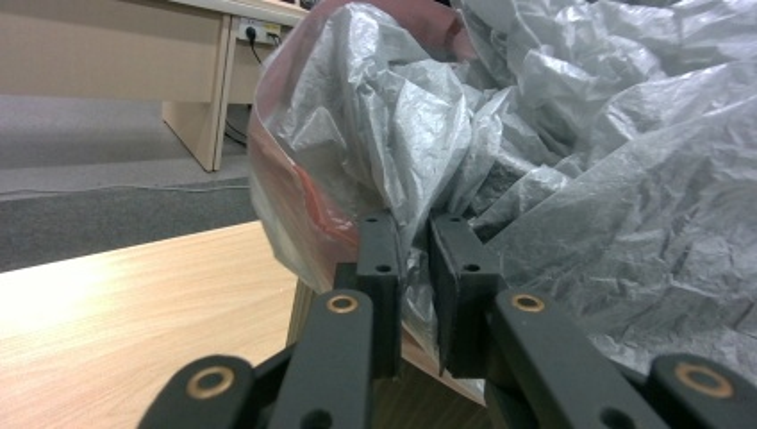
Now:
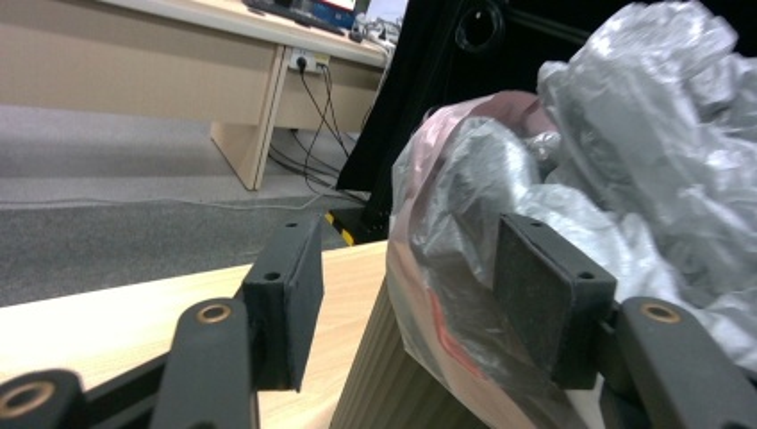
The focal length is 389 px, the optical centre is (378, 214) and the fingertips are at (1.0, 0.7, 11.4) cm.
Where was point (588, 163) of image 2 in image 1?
[492, 59]
